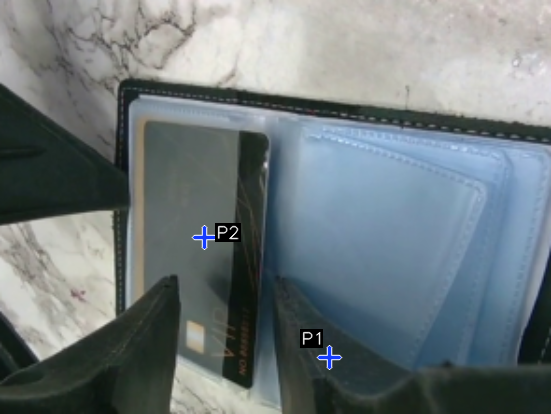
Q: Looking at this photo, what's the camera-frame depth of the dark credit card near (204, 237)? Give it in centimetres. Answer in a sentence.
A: Its depth is about 15.6 cm.
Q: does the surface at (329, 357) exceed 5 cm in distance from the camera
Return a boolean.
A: true
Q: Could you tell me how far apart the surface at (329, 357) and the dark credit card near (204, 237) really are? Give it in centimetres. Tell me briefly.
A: approx 8.2 cm
